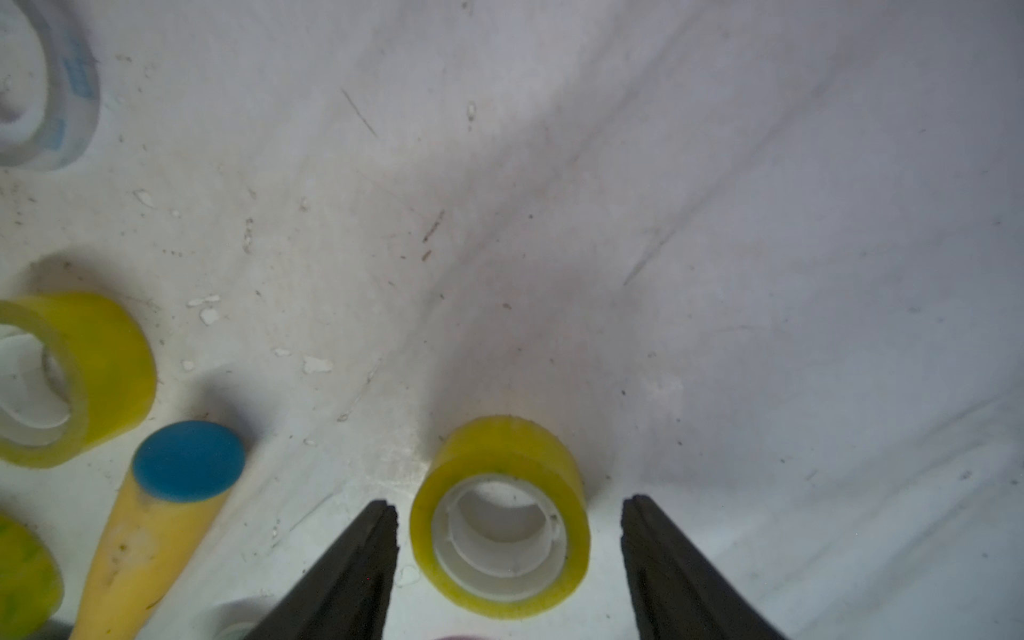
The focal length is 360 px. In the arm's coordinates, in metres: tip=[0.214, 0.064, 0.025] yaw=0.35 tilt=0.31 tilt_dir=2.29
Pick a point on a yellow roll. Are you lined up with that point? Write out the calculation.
Yellow roll: pixel (499, 529)
Where the gripper would land: (514, 479)
Offset right in the image ≈ -0.004 m
Offset up in the image ≈ -0.014 m
Image right, in the arm's axes = (cos(yaw), sin(yaw)) = (cos(0.35), sin(0.35)) = (0.939, 0.343)
Image up, in the arm's axes = (-sin(yaw), cos(yaw)) = (-0.343, 0.939)
Move = offset right · image right + offset up · image up = -0.004 · (0.939, 0.343) + (-0.014) · (-0.343, 0.939) = (0.001, -0.015) m
Goal = tip + move = (0.214, 0.064) + (0.001, -0.015) = (0.215, 0.049) m
Distance to move = √(0.001² + (-0.015)²) = 0.015 m
Lined up (within 0.02 m)? 0.015 < 0.02, so yes
